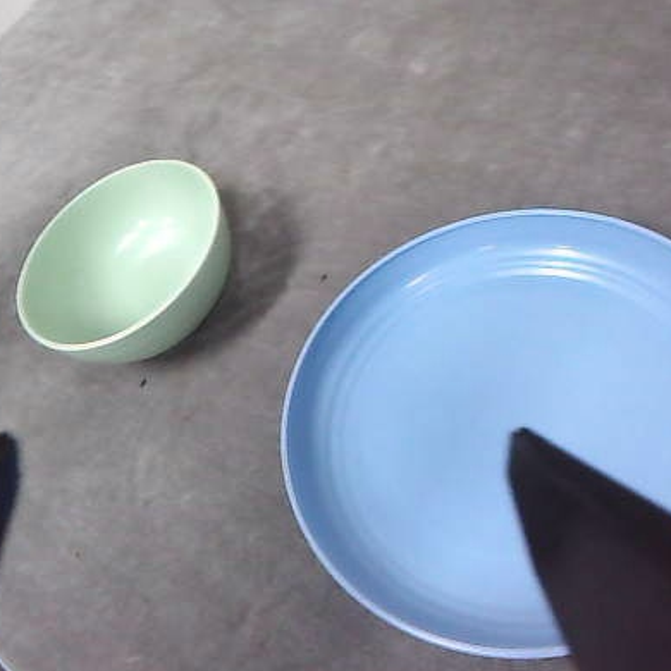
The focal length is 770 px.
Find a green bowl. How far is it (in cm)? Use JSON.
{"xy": [124, 272], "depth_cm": 51.5}
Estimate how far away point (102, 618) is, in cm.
37.5
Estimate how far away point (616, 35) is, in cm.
45.5
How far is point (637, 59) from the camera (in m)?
0.44
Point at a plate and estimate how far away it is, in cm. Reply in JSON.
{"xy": [577, 327], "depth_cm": 35.6}
